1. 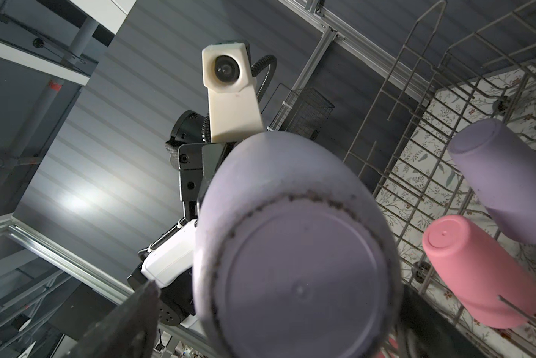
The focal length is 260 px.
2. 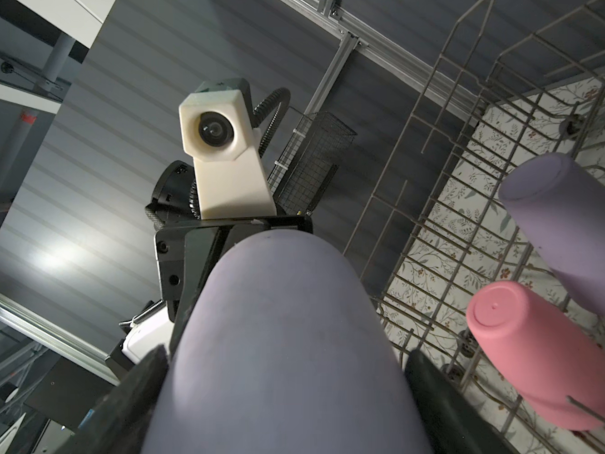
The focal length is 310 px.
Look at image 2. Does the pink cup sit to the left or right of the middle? Right
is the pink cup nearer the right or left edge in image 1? Right
